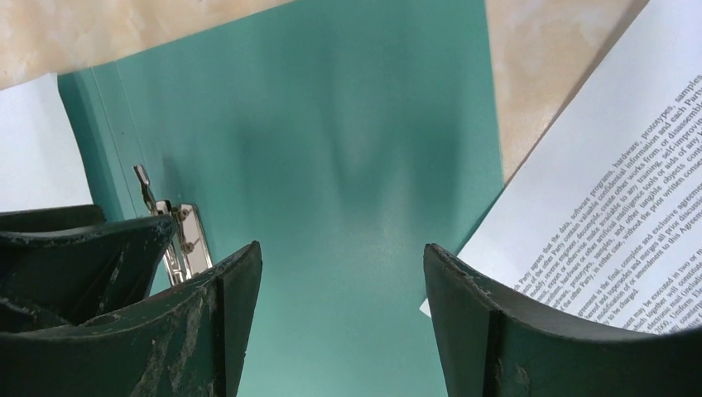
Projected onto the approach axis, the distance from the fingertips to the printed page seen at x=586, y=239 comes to 23 millimeters.
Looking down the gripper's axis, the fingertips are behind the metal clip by 55 millimeters.
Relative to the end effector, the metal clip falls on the left.
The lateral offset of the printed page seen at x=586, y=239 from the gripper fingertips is 126 millimeters to the right.
